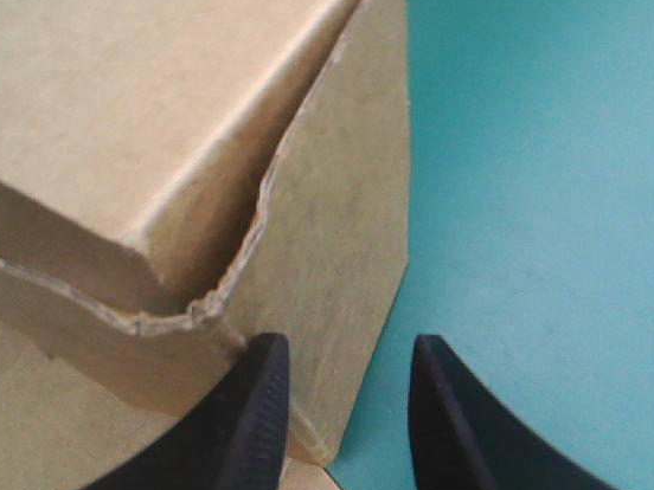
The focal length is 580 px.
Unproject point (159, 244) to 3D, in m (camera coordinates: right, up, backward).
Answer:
(-0.026, 0.000, -0.093)

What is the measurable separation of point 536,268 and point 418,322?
6.1 cm

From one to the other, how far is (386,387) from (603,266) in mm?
115

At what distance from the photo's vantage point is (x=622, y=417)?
0.25m

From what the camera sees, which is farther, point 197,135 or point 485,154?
point 485,154

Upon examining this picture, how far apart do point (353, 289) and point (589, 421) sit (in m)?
0.13

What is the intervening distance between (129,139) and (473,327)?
0.686 ft

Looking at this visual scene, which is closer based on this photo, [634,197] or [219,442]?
[219,442]

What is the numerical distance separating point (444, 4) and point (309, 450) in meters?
0.25

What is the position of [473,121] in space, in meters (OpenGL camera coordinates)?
(0.077, 0.065, -0.303)

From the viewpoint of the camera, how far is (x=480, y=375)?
267mm

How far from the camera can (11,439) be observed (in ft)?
0.99

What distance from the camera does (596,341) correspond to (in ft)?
0.86

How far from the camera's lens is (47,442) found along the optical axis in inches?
11.76

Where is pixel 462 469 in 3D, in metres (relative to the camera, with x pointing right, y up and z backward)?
(0.018, -0.030, -0.079)

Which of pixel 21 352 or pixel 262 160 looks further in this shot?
pixel 21 352

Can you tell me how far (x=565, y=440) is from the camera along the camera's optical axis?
0.25 metres

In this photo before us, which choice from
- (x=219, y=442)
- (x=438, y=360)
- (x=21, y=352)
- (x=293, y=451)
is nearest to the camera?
(x=219, y=442)

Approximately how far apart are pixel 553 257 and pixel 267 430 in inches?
8.41

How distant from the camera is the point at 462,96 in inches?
12.17

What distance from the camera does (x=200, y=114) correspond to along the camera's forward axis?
3.90 inches

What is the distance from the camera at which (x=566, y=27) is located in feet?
1.01

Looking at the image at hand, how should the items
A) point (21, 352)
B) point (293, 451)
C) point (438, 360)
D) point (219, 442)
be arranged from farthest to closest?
point (21, 352), point (293, 451), point (438, 360), point (219, 442)
